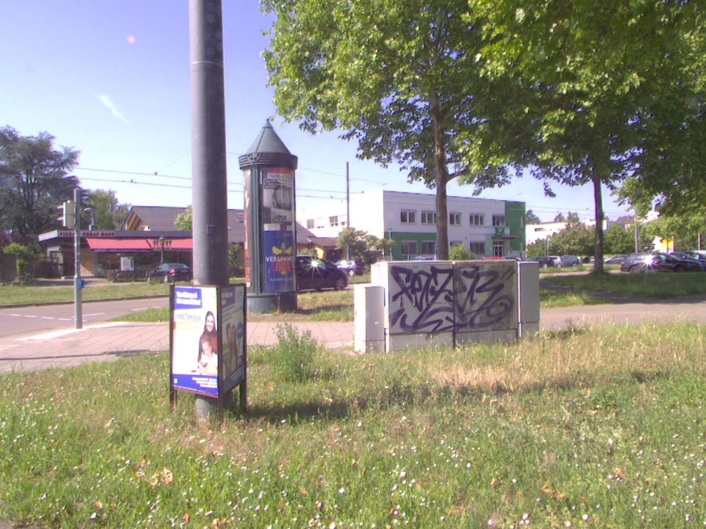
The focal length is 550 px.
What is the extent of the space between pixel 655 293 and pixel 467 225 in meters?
58.2

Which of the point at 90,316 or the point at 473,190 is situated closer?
the point at 90,316

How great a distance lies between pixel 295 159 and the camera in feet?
51.4

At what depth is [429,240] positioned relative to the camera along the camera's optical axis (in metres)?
71.3

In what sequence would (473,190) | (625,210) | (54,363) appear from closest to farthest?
(54,363)
(473,190)
(625,210)

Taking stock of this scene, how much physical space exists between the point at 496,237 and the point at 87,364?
76.3 metres

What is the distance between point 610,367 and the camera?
22.1 feet

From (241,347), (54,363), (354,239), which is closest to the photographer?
(241,347)

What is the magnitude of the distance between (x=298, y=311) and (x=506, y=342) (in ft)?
25.9

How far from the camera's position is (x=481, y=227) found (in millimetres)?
77909

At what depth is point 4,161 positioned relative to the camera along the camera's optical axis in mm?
65906

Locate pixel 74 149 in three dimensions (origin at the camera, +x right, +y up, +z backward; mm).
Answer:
(-35938, 14371, -69905)

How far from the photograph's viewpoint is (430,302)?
868cm

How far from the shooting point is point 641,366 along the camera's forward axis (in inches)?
271

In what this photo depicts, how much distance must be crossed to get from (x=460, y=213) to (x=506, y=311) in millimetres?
67581

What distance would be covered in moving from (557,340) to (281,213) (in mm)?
8504

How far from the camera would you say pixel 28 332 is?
1235cm

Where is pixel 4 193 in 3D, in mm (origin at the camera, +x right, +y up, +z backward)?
(-41802, 8204, -64879)

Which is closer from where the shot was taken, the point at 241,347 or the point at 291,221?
the point at 241,347

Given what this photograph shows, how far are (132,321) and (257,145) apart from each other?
575 cm

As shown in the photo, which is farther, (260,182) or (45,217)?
(45,217)

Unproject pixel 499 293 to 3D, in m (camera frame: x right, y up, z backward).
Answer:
(2.41, -0.47, -9.06)

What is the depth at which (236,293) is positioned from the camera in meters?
4.86
